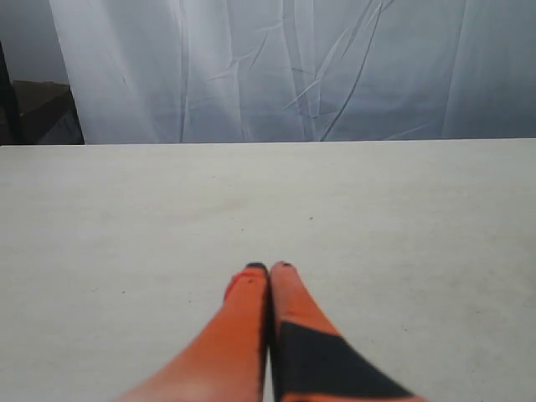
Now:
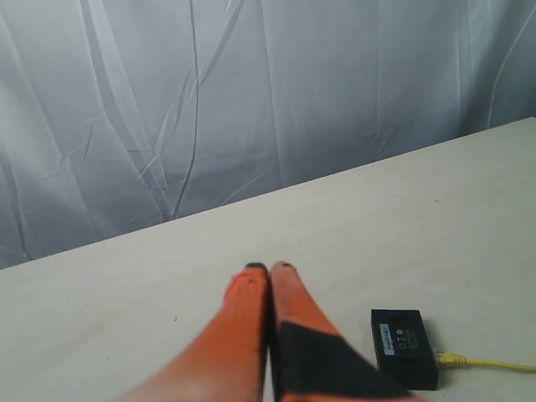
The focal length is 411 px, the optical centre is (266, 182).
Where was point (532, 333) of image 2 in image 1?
out of view
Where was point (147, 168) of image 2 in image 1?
[305, 92]
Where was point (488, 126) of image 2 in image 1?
out of view
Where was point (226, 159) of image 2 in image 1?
[386, 101]
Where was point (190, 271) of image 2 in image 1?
[331, 186]
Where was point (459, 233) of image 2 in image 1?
out of view
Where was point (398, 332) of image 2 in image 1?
out of view
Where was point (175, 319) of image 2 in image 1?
[309, 219]
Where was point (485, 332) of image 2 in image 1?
out of view
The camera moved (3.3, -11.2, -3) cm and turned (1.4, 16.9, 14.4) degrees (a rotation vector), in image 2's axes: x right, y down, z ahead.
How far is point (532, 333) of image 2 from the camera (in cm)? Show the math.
Match in image 1: out of view, so can't triangulate
Estimated depth ≈ 45.7 cm
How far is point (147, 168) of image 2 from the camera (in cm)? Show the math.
Match in image 1: (305, 92)
Lens distortion: small
Without the rotation = (305, 92) rotated by (-1.4, -16.9, -14.4) degrees = (161, 109)
Parallax in y = 109 - 168 = -59 px
Pixels from centre = 109 - 182 = -73 px
Depth = (focal length * move down - pixels from centre * move ahead) / parallax = (411 * (-11.2) - (-73) * (-3)) / (-59) = (-4603.2 - 219) / (-59) = -4822.2 / (-59) = 81.7 cm
